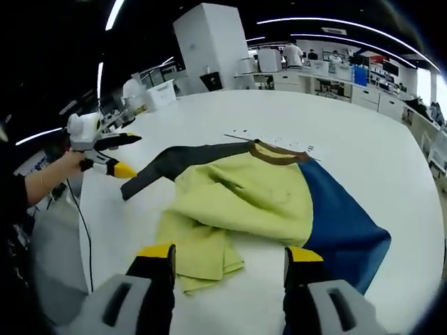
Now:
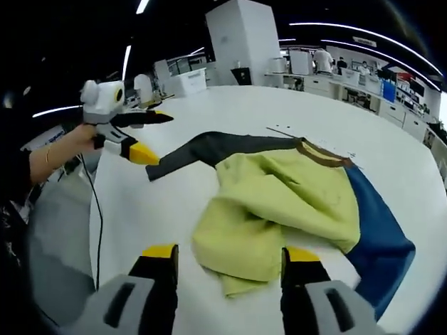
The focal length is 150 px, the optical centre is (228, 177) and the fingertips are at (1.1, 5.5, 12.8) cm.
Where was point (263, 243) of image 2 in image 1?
[210, 246]
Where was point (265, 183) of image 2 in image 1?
[211, 192]
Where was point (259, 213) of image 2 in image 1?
[203, 220]
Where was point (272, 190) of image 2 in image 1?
[217, 198]
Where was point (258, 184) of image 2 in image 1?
[204, 194]
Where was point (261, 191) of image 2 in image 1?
[206, 200]
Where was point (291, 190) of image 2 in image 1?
[236, 195]
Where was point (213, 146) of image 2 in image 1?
[174, 160]
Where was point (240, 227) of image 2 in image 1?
[189, 234]
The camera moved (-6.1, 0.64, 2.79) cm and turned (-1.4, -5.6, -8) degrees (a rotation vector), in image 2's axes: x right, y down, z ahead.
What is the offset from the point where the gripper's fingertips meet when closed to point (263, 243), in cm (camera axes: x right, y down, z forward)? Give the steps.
Same point in image 1: (210, 246)
Lens distortion: too large to triangulate
Depth by eye ~ 16.8 cm
Right of the camera ~ 4.2 cm
Down from the camera ~ 8.1 cm
Offset = (right, down, depth) - fingertips = (4.2, 8.1, 16.8) - (1.1, 5.5, 12.8) = (3.1, 2.6, 4.0) cm
Between the fingers? no
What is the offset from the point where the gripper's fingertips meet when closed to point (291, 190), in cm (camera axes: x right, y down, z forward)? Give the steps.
Same point in image 1: (236, 195)
Lens distortion: too large to triangulate
Depth by eye ~ 20.7 cm
Right of the camera ~ 9.3 cm
Down from the camera ~ 1.9 cm
Offset = (right, down, depth) - fingertips = (9.3, 1.9, 20.7) - (1.1, 5.5, 12.8) = (8.2, -3.6, 7.9) cm
Between the fingers? no
